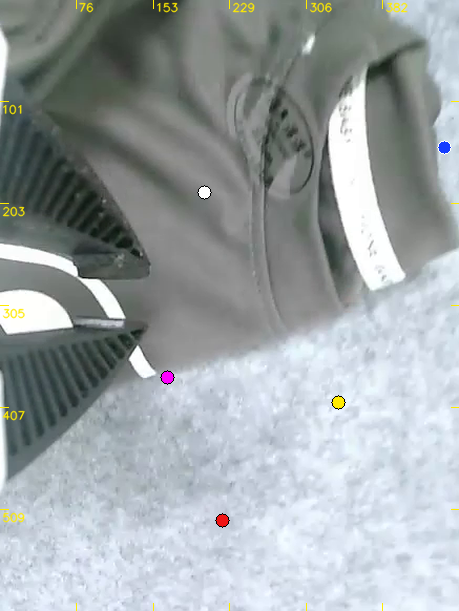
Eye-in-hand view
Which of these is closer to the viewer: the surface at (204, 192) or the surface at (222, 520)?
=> surface at (204, 192)
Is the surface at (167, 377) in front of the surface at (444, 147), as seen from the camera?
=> No
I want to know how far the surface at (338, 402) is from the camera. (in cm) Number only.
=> 17.1
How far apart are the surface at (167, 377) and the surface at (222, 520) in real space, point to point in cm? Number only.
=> 6.2
